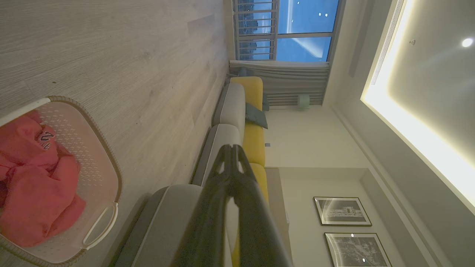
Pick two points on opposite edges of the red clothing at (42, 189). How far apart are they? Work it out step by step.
Physical size ≈ 22.3 cm
Edges: (42, 125), (42, 241)
Size in pixels = 241 - 125 = 116 px
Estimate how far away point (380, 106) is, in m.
3.057
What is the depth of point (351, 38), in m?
3.393
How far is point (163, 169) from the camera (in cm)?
101.7
